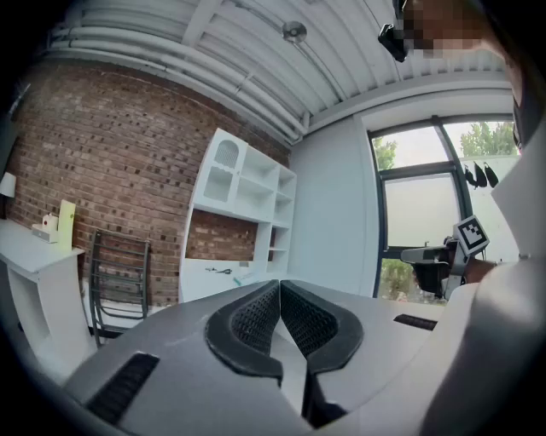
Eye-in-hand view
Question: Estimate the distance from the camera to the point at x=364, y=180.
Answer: 109.2 cm

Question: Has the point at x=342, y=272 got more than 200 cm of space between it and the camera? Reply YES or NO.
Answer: NO

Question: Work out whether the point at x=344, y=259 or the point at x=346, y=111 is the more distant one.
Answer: the point at x=346, y=111

